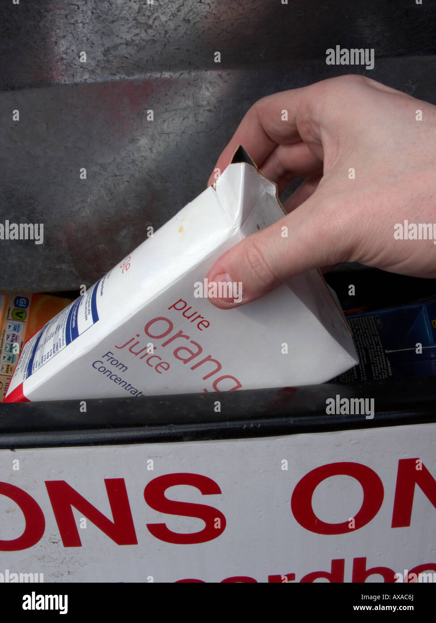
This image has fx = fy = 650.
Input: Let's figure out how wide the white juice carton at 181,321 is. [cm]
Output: Approx. 8.4 centimeters
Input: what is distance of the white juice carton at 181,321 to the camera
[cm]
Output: Approx. 31.2 centimeters
